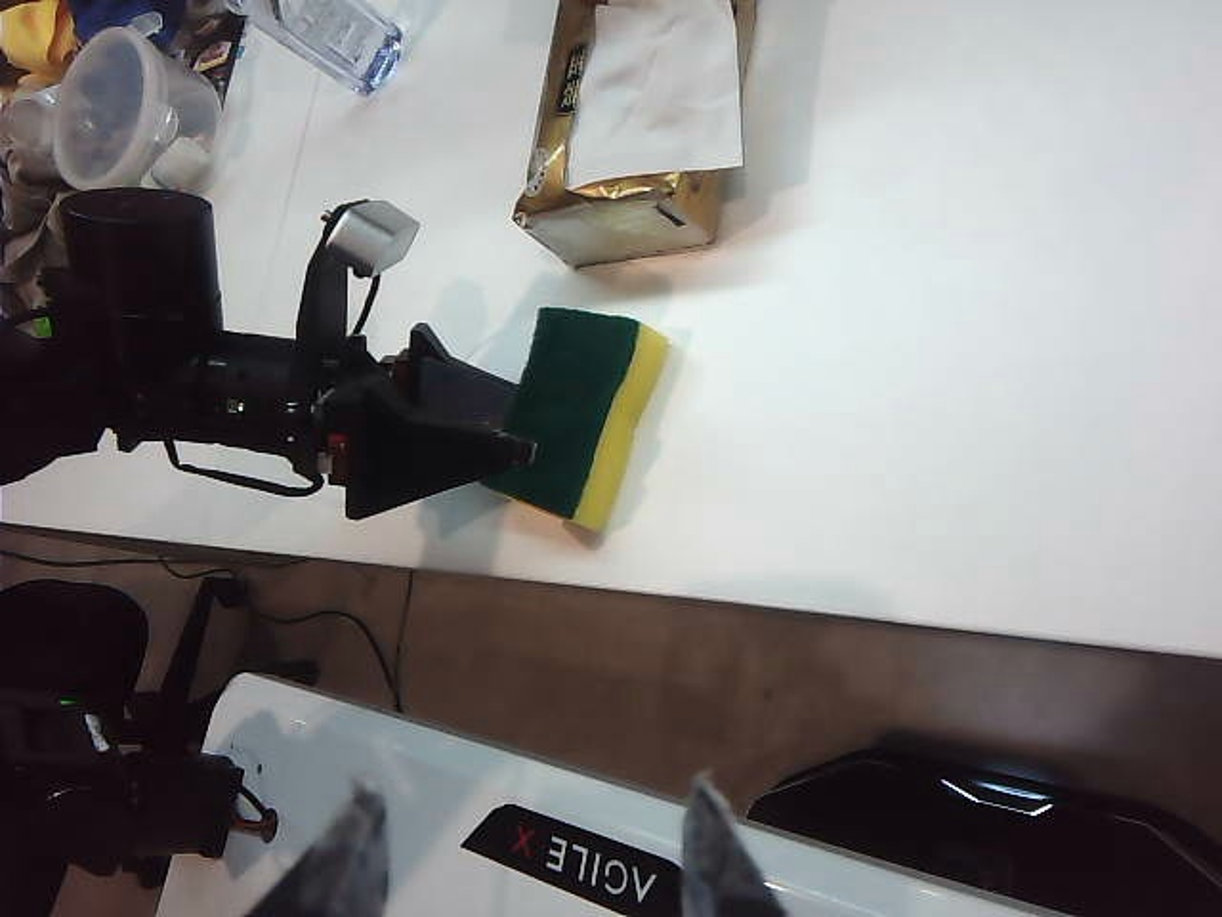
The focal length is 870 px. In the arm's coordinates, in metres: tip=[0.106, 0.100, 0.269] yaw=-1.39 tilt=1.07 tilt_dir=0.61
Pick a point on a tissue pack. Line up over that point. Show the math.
Tissue pack: at (625, 218)
Going straight down, the gripper lands at: (1079, 807)
Error right in the picture ≈ -0.153 m
Error up in the picture ≈ 0.265 m
Picture right, in the arm's axes = (cos(yaw), sin(yaw)) = (cos(-1.39), sin(-1.39)) = (0.180, -0.984)
Picture up, in the arm's axes = (-sin(yaw), cos(yaw)) = (0.984, 0.180)
Move = error right × picture right + error up × picture up = -0.153 × (0.180, -0.984) + 0.265 × (0.984, 0.180) = (0.233, 0.198) m
New position = tip + move = (0.106, 0.100) + (0.233, 0.198) = (0.339, 0.298) m
Distance to move = √(0.233² + 0.198²) = 0.306 m
Lined up before the move (within 0.02 m)? 0.306 ≥ 0.02, so no
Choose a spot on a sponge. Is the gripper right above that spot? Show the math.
Sponge: at (587, 383)
Going straight down, the gripper lands at: (1079, 807)
Error right in the picture ≈ -0.185 m
Error up in the picture ≈ 0.189 m
Picture right, in the arm's axes = (cos(yaw), sin(yaw)) = (cos(-1.39), sin(-1.39)) = (0.180, -0.984)
Picture up, in the arm's axes = (-sin(yaw), cos(yaw)) = (0.984, 0.180)
Move = error right × picture right + error up × picture up = -0.185 × (0.180, -0.984) + 0.189 × (0.984, 0.180) = (0.153, 0.216) m
New position = tip + move = (0.106, 0.100) + (0.153, 0.216) = (0.259, 0.316) m
Distance to move = √(0.153² + 0.216²) = 0.265 m
Lined up (within 0.02 m)? 0.265 ≥ 0.02, so no
